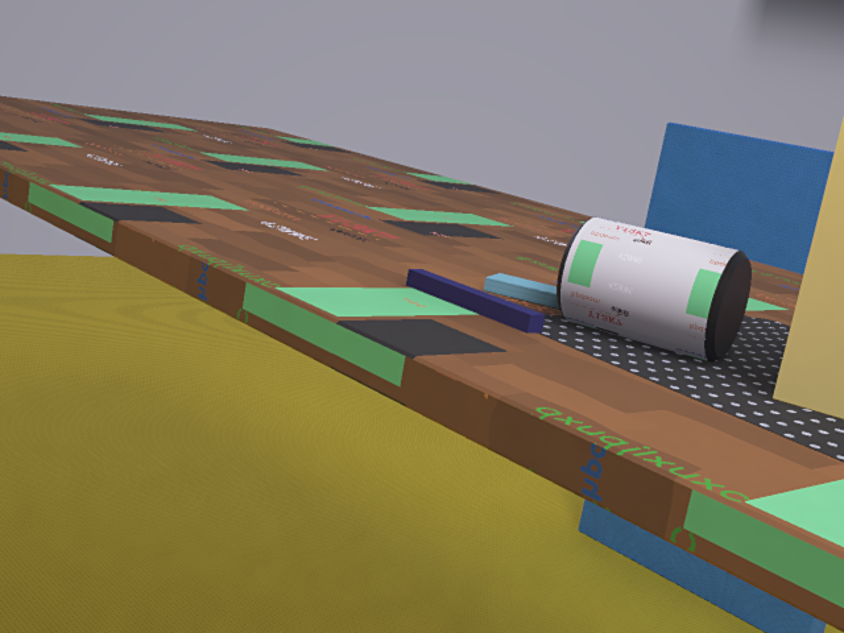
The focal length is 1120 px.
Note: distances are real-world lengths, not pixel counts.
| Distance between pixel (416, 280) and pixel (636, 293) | 16 cm |
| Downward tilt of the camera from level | 12° |
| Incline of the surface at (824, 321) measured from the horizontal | 90° |
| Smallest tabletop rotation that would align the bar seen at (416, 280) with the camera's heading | 43° |
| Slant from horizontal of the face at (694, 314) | 83° |
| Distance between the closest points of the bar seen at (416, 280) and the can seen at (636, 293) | 3 cm |
